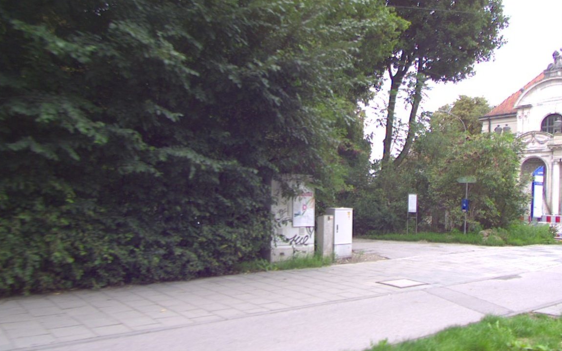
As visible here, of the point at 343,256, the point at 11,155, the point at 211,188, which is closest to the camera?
the point at 11,155

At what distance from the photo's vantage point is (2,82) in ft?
20.6

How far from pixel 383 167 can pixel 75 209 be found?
1609cm

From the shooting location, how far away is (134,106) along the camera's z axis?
22.9 feet

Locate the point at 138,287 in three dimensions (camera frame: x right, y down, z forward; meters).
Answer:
(-2.10, 1.60, 7.12)

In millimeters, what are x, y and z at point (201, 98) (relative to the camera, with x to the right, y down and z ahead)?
(-1264, -1165, 7884)

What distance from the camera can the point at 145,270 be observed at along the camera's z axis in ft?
25.6

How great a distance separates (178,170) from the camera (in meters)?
7.87

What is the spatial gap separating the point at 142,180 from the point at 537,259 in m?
9.83

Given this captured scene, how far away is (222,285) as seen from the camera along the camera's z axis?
7.43m

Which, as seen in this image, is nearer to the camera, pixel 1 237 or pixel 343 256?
pixel 1 237

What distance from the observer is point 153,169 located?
25.9ft

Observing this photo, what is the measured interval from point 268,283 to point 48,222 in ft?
10.9

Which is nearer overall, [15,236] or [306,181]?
[15,236]

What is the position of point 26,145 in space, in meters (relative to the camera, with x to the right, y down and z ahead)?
(-3.12, -0.35, 6.08)

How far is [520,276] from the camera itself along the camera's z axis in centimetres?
934

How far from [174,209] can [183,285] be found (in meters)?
1.22

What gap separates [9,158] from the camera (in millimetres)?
6521

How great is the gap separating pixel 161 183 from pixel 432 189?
1303 cm

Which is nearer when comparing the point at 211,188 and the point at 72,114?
the point at 72,114

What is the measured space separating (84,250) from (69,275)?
569 millimetres

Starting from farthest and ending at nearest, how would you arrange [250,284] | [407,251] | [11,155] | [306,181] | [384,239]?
1. [384,239]
2. [407,251]
3. [306,181]
4. [250,284]
5. [11,155]

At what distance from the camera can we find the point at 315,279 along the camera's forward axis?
8244 mm
